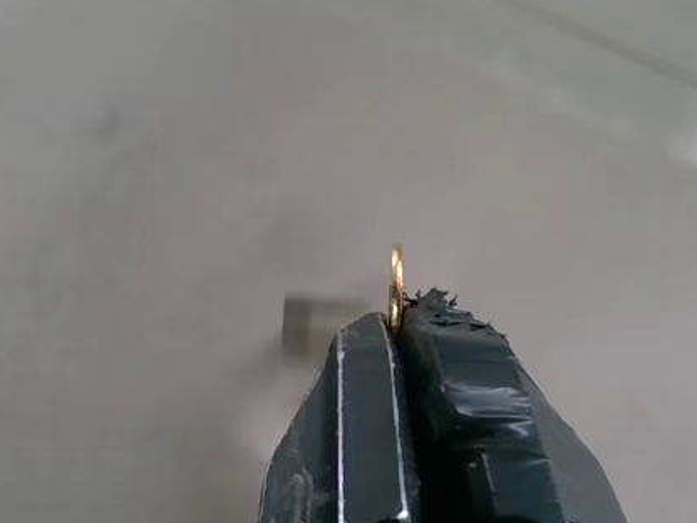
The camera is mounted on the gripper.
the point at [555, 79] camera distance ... 21.2cm
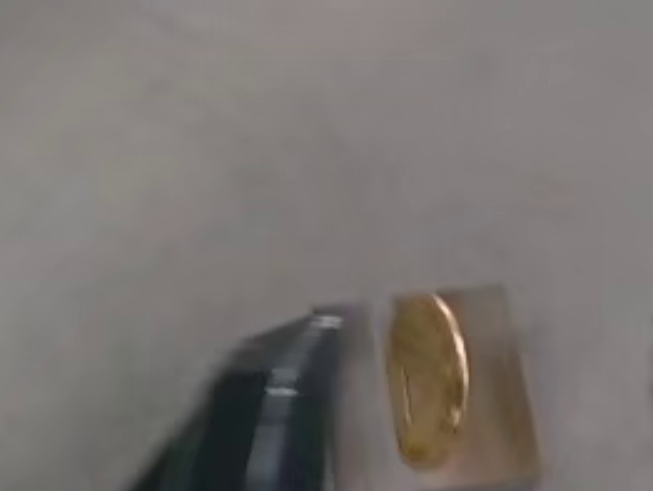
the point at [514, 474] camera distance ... 14.5cm
